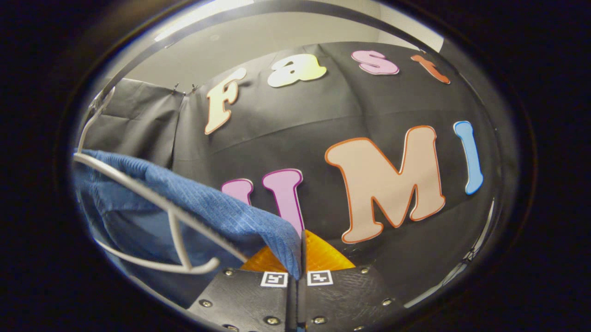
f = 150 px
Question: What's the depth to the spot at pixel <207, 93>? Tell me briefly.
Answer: The camera is separated from the spot at pixel <207, 93> by 0.581 meters.

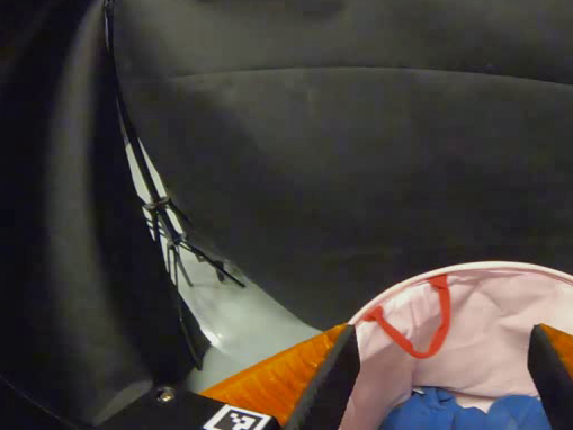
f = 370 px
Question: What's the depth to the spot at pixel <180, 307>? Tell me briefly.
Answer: The camera is separated from the spot at pixel <180, 307> by 0.758 meters.

